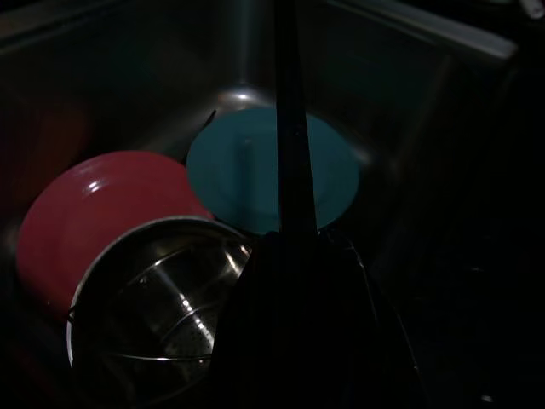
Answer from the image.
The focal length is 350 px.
Seen from the camera, the spot at (350,27) lies at a depth of 404mm.
Between the spot at (133,99) and the spot at (81,291), the one that comes first in depth is the spot at (81,291).
The spot at (143,24) appears at a camera distance of 365mm.
The camera is separated from the spot at (166,42) by 396mm.
In this image, the depth of the spot at (390,90) is roughly 416mm.
A straight line from the spot at (133,99) to the spot at (350,27) would be 266mm long.
From where the picture was taken, the spot at (370,198) is about 434mm away.
The vector from the spot at (370,198) to the spot at (143,24) has a length of 323mm.
